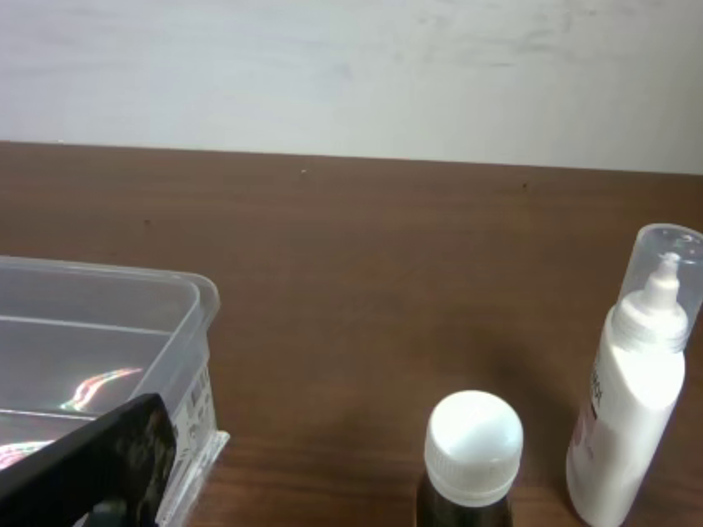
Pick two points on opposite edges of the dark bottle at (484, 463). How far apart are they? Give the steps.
Actual span ≈ 2.8 cm
Edges: (424, 456), (517, 467)
Span in the image = sqrt((517 - 424)^2 + (467 - 456)^2) = 94 px
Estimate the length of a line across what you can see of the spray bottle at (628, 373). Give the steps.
Actual span ≈ 3.4 cm
Edges: (596, 364), (680, 388)
Span in the image = sqrt((680 - 596)^2 + (388 - 364)^2) = 87 px
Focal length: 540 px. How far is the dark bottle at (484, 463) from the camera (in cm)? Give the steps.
Depth = focal length * actual span / span in the image = 540 * 2.8 / 94 = 16.1 cm
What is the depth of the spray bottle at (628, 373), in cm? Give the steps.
Depth = focal length * actual span / span in the image = 540 * 3.4 / 87 = 21.1 cm
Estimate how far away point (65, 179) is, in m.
0.541
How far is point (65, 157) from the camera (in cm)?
58.6
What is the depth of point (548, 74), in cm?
60.6
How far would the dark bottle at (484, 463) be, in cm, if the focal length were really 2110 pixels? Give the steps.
Depth = focal length * actual span / span in the image = 2110 * 2.8 / 94 = 62.9 cm
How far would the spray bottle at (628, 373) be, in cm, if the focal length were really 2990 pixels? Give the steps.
Depth = focal length * actual span / span in the image = 2990 * 3.4 / 87 = 116.9 cm
